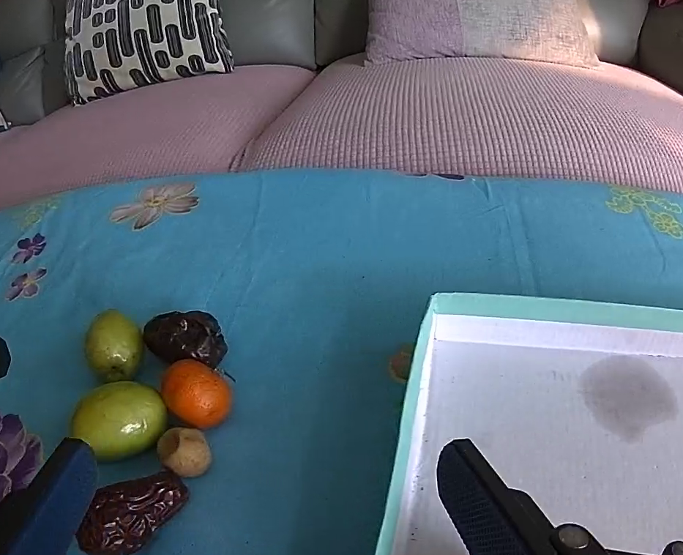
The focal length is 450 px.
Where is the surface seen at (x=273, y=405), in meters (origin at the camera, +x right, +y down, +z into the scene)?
(-0.033, 0.063, 0.213)

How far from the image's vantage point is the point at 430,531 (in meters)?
0.155

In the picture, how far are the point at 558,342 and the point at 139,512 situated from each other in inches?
8.42

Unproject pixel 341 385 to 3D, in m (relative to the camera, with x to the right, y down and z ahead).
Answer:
(0.001, 0.054, 0.220)

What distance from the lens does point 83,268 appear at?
32.0 centimetres

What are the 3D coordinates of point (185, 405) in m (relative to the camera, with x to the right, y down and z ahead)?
(-0.071, 0.059, 0.192)

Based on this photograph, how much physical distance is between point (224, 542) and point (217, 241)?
22.3cm

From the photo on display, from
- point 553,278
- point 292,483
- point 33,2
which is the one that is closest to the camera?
point 292,483

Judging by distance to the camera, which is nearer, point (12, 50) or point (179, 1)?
point (179, 1)

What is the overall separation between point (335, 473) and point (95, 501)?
10.5cm

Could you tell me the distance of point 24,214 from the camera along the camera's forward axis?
41.6cm

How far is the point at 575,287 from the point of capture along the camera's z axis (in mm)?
254

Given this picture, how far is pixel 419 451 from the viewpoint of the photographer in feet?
0.599

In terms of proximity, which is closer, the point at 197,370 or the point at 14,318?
the point at 197,370

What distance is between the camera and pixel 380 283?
27.5 centimetres

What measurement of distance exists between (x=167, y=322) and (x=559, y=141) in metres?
0.406

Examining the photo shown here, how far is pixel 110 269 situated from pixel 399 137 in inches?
12.02

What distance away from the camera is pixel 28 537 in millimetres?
57

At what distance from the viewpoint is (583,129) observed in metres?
0.423

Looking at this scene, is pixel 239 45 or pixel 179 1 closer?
pixel 179 1

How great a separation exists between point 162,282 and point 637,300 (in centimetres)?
32.0

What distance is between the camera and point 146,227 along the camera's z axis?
14.10 inches

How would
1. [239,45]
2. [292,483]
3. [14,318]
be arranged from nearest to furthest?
[292,483]
[14,318]
[239,45]
